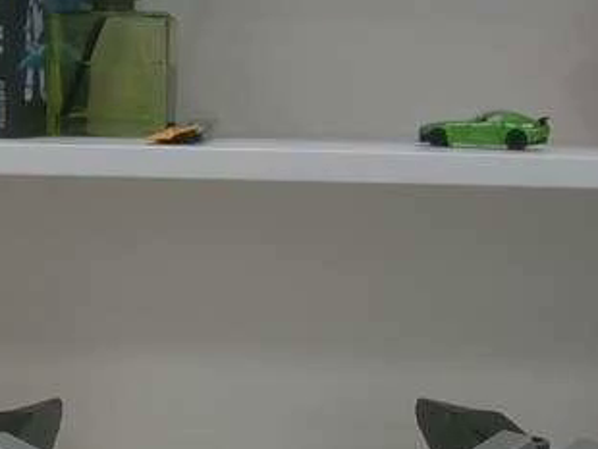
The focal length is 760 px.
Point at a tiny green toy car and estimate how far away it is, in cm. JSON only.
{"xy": [485, 128], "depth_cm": 48.9}
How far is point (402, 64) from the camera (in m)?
0.663
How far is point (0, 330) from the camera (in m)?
0.717
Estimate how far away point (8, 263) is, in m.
0.705
